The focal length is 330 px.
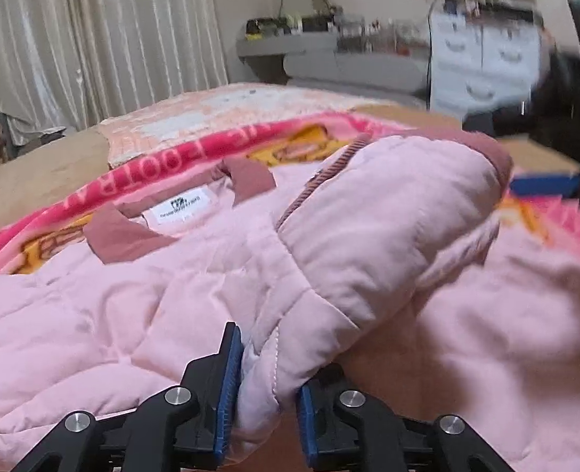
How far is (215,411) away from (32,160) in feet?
4.51

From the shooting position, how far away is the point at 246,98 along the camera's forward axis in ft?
3.69

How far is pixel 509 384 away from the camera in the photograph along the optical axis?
146mm

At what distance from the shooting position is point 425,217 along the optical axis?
9.1cm

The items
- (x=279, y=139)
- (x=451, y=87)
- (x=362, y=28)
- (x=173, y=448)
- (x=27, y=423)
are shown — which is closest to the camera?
(x=173, y=448)

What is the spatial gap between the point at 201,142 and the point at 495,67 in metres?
1.29

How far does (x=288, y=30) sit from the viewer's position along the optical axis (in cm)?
242.0

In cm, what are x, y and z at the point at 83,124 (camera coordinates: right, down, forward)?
(-151.2, -86.9, 200.0)

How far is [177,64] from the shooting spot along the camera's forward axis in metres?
2.33

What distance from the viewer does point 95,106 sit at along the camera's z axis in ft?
6.63

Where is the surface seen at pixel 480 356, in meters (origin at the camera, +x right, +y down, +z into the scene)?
(0.120, 0.071, 0.168)

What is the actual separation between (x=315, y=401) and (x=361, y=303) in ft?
0.09

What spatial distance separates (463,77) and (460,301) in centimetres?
144.2

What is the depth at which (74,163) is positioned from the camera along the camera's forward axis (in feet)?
2.55

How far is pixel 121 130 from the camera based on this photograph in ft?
3.35

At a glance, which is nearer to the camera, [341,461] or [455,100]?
[341,461]

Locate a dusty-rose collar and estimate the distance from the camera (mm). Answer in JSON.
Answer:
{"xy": [253, 176], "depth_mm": 389}

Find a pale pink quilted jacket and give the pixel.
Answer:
(61, 333)

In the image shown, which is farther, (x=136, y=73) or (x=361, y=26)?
(x=136, y=73)
